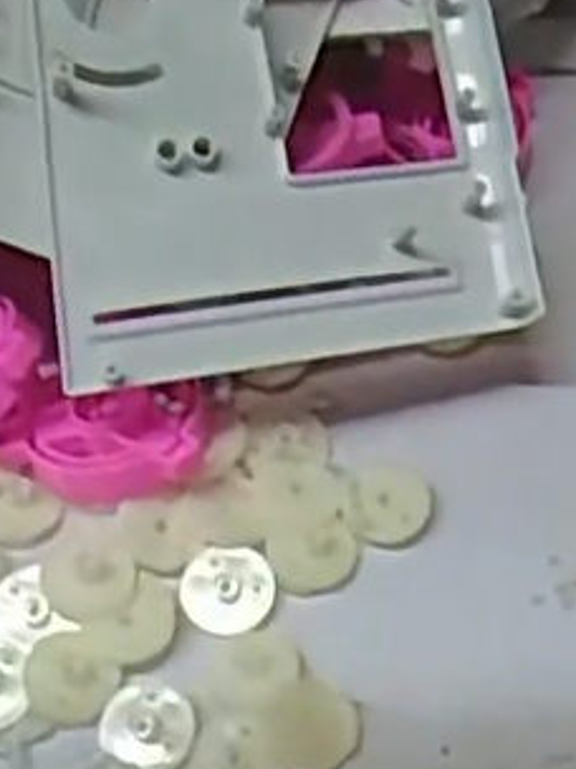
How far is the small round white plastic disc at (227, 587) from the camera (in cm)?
35.8
